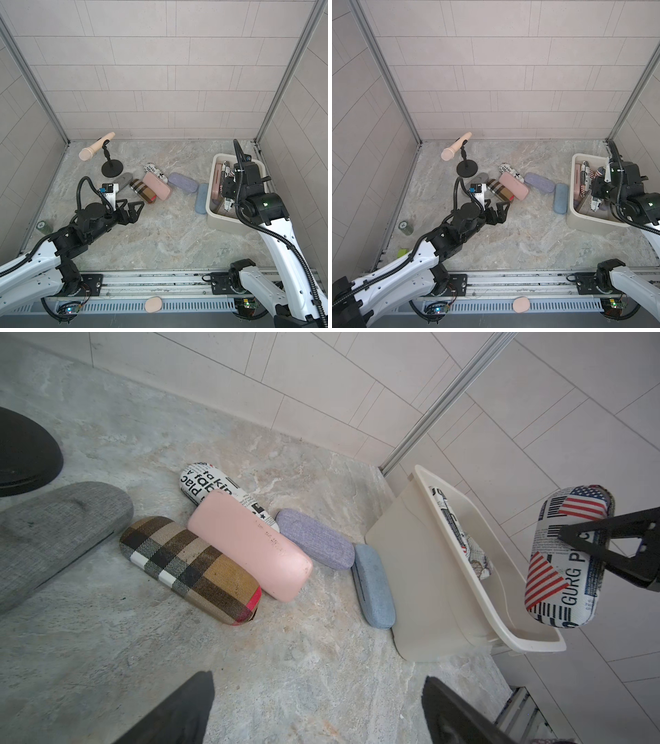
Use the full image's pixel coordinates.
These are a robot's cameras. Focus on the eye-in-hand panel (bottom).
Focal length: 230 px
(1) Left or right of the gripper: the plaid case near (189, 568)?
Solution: Left
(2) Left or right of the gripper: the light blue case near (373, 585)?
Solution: Right
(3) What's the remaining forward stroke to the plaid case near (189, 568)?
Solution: Approximately 15.2 cm
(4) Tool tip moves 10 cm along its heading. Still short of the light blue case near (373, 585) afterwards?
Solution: Yes
